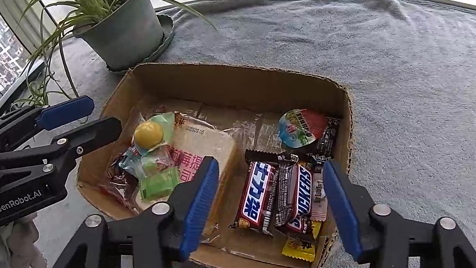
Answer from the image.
the round jelly cup width, estimated: 1.8 inches
camera-to-green candy at column 157, row 183 distance: 7.6 inches
which nearer the potted spider plant vs the yellow-topped lollipop: the yellow-topped lollipop
depth order the grey towel vs the small yellow candy at column 298, row 248 - farther: the grey towel
